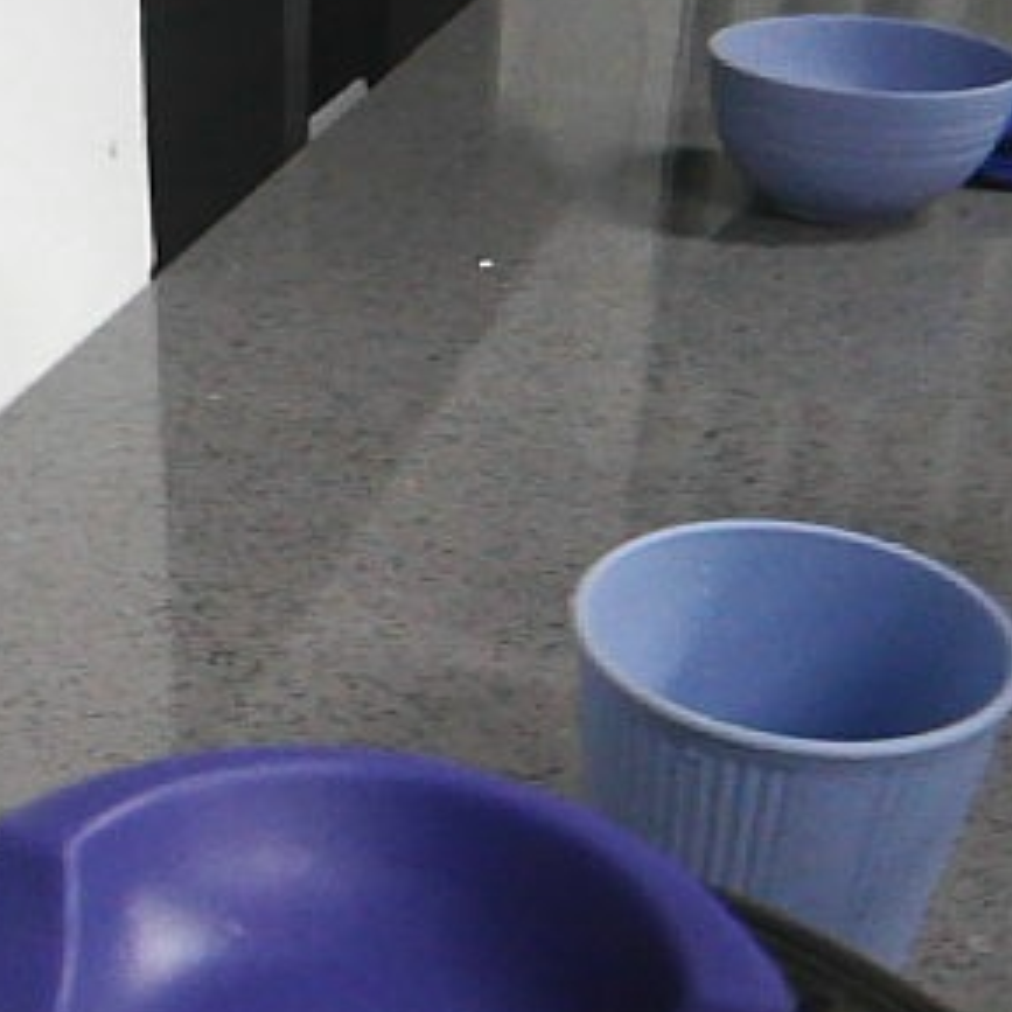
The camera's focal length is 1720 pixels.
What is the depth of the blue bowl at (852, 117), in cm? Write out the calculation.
Physical size ≈ 11.7 cm
Opposite edges: (716, 119), (1006, 119)
Size in the image = 1006 - 716 = 290 px
Depth = focal length * physical size / size in the image = 1720 * 11.7 / 290 = 69.4 cm
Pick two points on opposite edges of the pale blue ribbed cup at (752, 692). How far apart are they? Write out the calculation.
Physical size ≈ 7.6 cm
Opposite edges: (577, 616), (975, 790)
Size in the image = sqrt((975 - 577)^2 + (790 - 616)^2) = 434 px
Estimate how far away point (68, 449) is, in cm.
59.5
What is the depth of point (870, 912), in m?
0.32
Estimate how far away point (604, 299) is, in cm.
70.2
